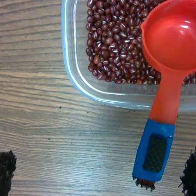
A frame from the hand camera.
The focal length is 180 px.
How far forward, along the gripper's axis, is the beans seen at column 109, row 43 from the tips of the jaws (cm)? 11.0 cm.
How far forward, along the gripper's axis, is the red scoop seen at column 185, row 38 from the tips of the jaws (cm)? 9.4 cm.
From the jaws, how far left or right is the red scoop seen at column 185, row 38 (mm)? Right 74 mm.
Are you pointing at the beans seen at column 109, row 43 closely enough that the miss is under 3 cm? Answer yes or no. No.
